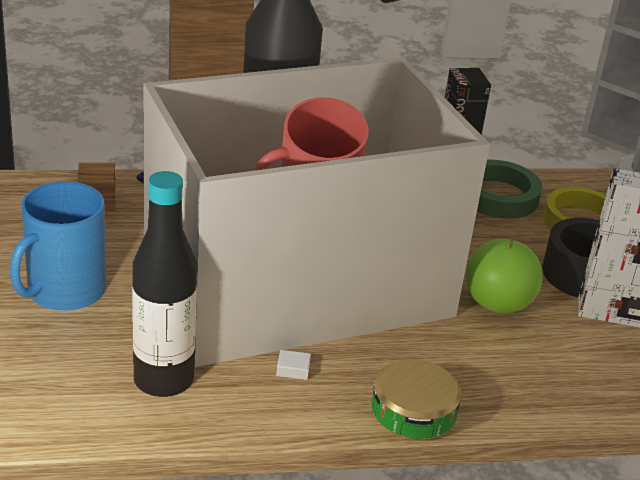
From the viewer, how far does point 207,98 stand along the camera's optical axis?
1.21 m

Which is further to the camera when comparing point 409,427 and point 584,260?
point 584,260

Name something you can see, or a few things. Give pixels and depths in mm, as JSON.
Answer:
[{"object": "block", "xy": [100, 180], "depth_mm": 1344}, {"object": "can", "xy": [416, 399], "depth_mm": 1088}]

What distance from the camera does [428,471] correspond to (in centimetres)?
202.1

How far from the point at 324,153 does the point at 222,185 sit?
0.18 m

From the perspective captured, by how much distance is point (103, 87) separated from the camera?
310.5cm

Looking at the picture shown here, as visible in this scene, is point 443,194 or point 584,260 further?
point 584,260

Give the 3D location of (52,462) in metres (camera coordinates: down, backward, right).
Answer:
(0.202, -1.031, -0.242)

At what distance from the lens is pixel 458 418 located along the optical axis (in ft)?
3.68

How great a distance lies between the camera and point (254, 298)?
113.0cm

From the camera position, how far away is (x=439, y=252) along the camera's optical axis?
46.92 inches

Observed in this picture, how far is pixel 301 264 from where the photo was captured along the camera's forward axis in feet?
3.70

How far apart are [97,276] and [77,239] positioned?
6.2 cm

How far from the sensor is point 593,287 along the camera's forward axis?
125.2cm

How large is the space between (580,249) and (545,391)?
0.26m

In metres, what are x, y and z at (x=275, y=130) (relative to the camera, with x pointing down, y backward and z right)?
(-0.122, -1.262, -0.049)

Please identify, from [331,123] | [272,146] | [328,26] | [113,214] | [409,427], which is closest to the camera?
[409,427]

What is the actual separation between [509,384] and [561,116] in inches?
84.30
